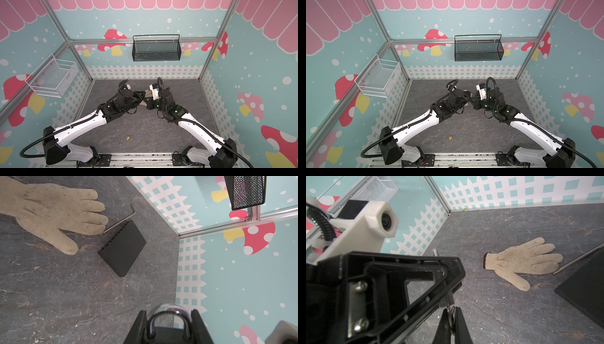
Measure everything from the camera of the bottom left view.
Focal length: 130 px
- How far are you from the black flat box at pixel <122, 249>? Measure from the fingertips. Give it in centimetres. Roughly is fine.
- 33 centimetres
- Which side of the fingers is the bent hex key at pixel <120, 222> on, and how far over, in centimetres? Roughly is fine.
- left: 15 centimetres
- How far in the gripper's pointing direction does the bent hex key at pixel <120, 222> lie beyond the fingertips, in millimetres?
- 357 millimetres
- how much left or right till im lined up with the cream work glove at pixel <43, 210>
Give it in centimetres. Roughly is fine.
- left: 25 centimetres
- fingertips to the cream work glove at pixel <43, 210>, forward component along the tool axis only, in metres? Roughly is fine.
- 0.20 metres
